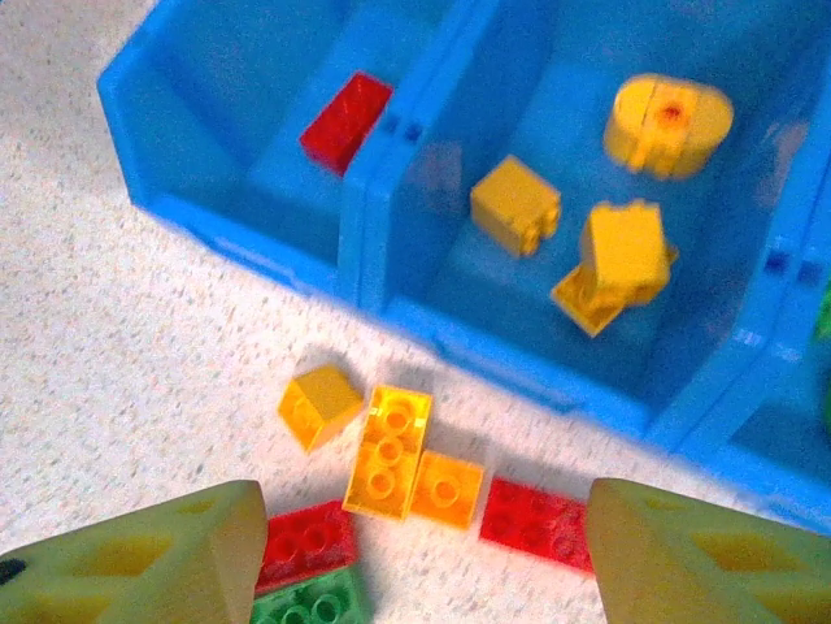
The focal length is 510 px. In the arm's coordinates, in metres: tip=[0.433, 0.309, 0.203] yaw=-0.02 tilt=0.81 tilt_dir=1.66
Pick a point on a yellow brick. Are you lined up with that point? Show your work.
Yellow brick: at (514, 204)
Spot straight below the gripper: (465, 502)
Offset right in the picture ≈ 0.034 m
Offset up in the picture ≈ 0.153 m
Picture right, in the arm's axes = (cos(yaw), sin(yaw)) = (cos(-0.02), sin(-0.02)) = (1.000, -0.020)
Picture up, in the arm's axes = (-sin(yaw), cos(yaw)) = (0.020, 1.000)
Move = offset right × picture right + offset up × picture up = 0.034 × (1.000, -0.020) + 0.153 × (0.020, 1.000) = (0.037, 0.152) m
Goal = tip + move = (0.433, 0.309) + (0.037, 0.152) = (0.470, 0.461) m
Length of the move = √(0.037² + 0.152²) = 0.156 m
Lined up (within 0.02 m)? 0.156 ≥ 0.02, so no
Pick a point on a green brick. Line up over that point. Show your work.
Green brick: at (330, 598)
Spot straight below the gripper: (465, 502)
Offset right in the picture ≈ -0.066 m
Offset up in the picture ≈ -0.042 m
Picture right, in the arm's axes = (cos(yaw), sin(yaw)) = (cos(-0.02), sin(-0.02)) = (1.000, -0.020)
Picture up, in the arm's axes = (-sin(yaw), cos(yaw)) = (0.020, 1.000)
Move = offset right × picture right + offset up × picture up = -0.066 × (1.000, -0.020) + (-0.042) × (0.020, 1.000) = (-0.067, -0.041) m
Goal = tip + move = (0.433, 0.309) + (-0.067, -0.041) = (0.366, 0.268) m
Length of the move = √((-0.067)² + (-0.041)²) = 0.079 m
Lined up before moving (within 0.02 m)? 0.079 ≥ 0.02, so no
